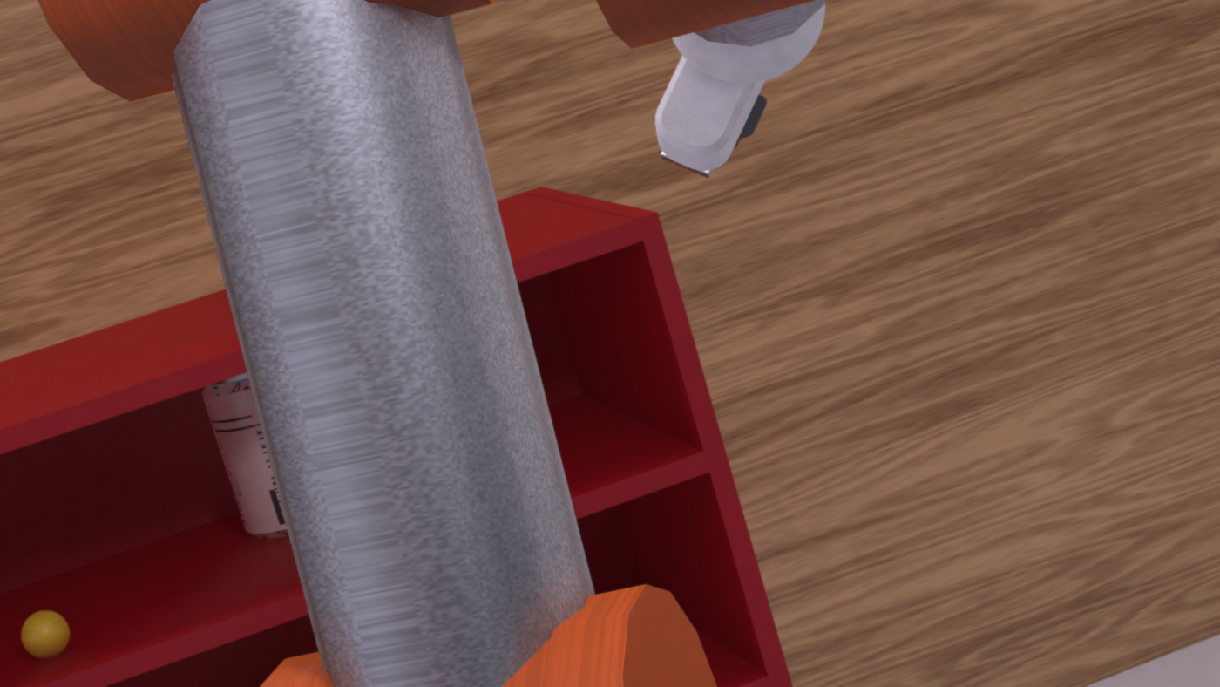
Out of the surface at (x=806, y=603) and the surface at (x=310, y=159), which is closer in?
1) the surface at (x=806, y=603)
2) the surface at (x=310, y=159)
2
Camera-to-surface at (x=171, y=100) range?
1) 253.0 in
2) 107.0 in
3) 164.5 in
2
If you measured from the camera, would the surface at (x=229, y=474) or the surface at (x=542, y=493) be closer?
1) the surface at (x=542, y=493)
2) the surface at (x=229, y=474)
1
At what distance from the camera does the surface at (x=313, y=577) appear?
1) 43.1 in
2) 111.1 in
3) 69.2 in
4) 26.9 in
4
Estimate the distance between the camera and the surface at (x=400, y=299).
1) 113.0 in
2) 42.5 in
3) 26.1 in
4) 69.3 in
3
